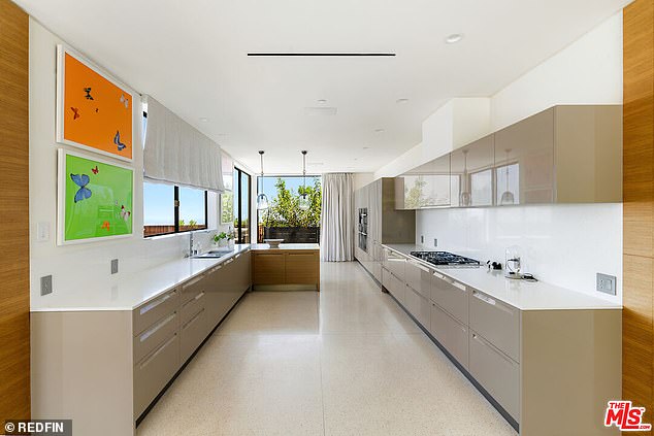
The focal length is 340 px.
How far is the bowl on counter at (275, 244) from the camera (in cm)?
636.7
